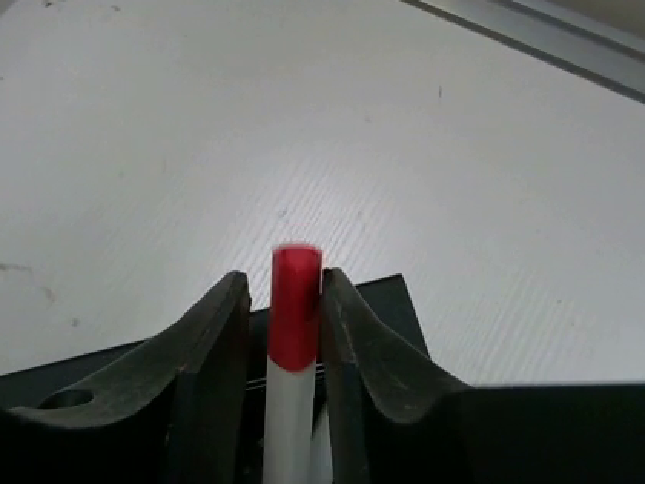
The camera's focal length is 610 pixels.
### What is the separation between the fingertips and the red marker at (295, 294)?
About 0.010 m.

